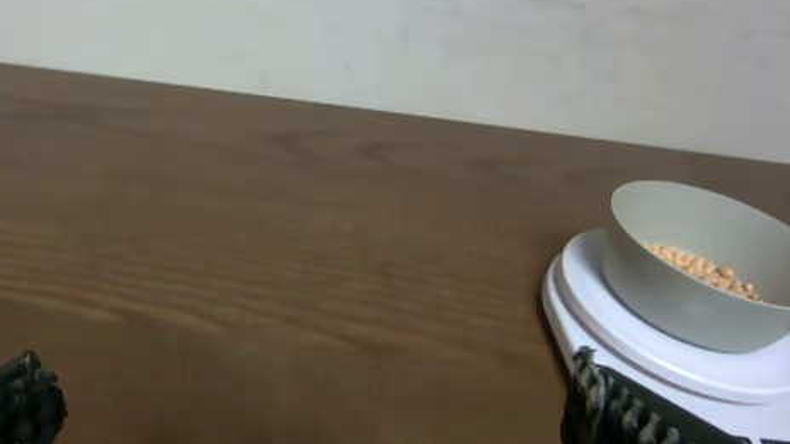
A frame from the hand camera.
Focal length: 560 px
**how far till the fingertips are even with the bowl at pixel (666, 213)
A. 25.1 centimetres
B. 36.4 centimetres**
A

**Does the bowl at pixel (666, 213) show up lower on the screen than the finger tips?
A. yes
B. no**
B

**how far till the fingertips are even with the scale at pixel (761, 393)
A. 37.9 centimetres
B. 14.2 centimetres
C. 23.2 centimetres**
B

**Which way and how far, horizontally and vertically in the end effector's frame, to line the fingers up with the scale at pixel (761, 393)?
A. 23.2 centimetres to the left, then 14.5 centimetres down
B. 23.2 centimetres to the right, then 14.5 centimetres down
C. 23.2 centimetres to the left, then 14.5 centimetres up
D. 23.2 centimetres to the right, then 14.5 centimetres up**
B

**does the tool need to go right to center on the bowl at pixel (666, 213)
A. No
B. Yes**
B

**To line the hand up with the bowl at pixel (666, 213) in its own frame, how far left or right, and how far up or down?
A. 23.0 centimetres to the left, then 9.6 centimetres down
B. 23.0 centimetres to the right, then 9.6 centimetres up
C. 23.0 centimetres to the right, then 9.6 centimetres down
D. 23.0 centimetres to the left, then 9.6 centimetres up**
C

